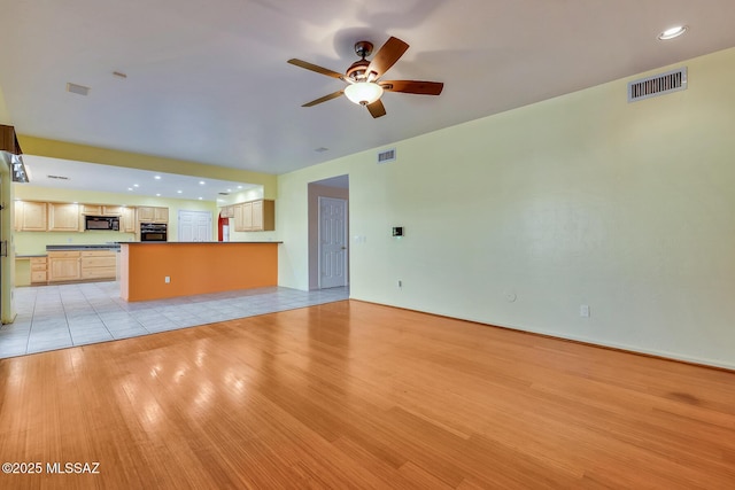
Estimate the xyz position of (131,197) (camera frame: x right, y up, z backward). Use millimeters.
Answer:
(-7280, 1453, -9547)

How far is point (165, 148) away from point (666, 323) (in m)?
7.02

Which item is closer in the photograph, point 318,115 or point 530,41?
point 530,41

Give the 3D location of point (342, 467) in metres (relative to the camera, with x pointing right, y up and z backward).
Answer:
(-0.12, -1.12, -1.56)

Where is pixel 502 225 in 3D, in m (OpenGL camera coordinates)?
(1.72, 0.25, -3.94)

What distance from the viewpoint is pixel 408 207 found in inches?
196

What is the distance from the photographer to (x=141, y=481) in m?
1.46

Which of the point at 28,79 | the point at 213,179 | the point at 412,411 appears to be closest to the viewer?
the point at 412,411

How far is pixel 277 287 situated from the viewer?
7527 mm

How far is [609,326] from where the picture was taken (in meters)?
3.21

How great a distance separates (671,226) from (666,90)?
128 cm

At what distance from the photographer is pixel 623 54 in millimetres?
2695

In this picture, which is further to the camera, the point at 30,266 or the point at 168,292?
the point at 30,266

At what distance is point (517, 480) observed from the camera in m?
1.47

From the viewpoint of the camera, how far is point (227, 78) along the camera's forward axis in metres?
3.02

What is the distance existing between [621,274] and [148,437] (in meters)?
4.15

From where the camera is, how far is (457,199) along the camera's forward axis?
437 cm

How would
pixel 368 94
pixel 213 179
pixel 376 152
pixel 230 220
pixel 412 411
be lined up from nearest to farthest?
pixel 412 411 < pixel 368 94 < pixel 376 152 < pixel 213 179 < pixel 230 220

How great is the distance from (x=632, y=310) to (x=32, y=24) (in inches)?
221

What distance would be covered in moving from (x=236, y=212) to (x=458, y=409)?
805 centimetres

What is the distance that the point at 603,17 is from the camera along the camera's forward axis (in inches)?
88.6

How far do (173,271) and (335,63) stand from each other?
18.0 ft

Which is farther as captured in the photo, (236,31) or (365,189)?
(365,189)
